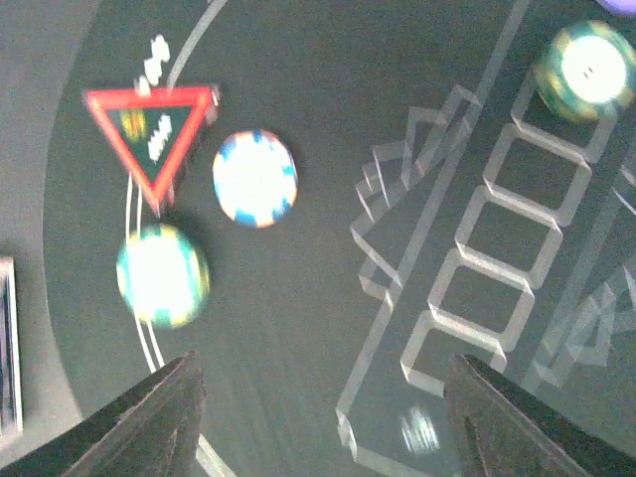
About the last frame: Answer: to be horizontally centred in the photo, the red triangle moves right.
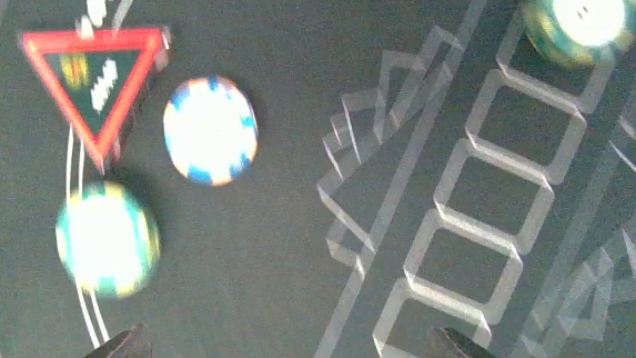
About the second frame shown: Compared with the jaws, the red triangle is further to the left in the image.
